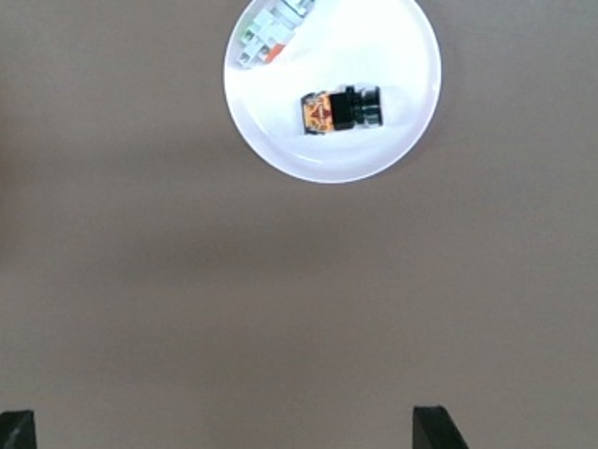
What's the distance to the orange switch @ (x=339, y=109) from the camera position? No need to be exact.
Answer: approx. 0.54 meters
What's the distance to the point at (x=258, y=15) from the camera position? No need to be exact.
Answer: approx. 0.52 meters
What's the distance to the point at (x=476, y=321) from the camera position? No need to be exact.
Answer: approx. 0.60 meters
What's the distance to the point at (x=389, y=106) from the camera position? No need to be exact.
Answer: approx. 0.55 meters
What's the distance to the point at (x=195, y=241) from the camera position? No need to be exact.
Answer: approx. 0.62 meters
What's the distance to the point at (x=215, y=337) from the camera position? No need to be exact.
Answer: approx. 0.64 meters
